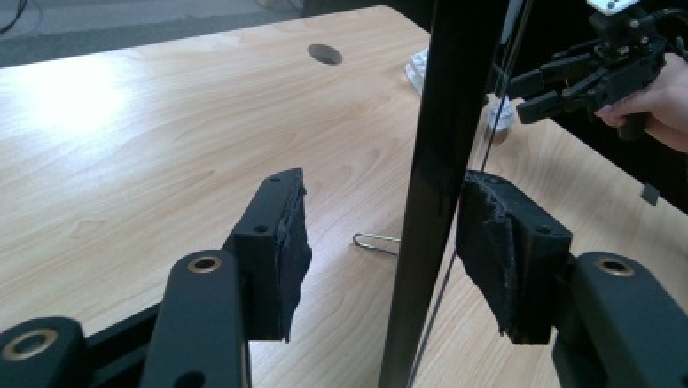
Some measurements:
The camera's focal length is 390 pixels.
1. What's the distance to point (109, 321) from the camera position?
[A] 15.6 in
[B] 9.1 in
[B]
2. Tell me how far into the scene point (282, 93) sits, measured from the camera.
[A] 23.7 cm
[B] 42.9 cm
[B]
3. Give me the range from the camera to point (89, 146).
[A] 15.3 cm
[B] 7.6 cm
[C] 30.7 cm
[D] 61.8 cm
[C]
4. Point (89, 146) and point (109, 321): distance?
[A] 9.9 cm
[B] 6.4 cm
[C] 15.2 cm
[C]
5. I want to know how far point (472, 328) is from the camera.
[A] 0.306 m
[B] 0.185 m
[A]
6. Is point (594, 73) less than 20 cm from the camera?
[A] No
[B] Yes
[A]
